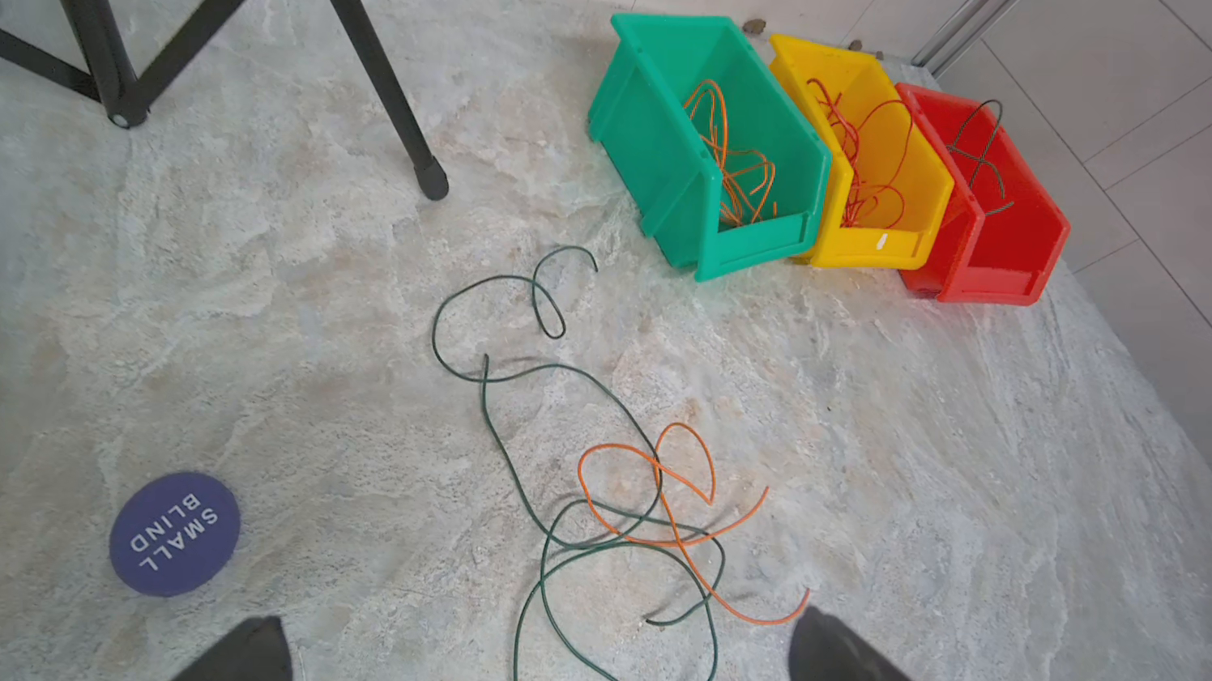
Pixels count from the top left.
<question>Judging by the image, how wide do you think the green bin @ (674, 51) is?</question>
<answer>around 13.3 centimetres</answer>
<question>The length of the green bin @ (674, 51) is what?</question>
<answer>around 19.9 centimetres</answer>
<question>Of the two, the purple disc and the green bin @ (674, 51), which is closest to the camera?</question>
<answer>the purple disc</answer>
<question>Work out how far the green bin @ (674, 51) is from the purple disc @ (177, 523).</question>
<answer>around 42.4 centimetres</answer>
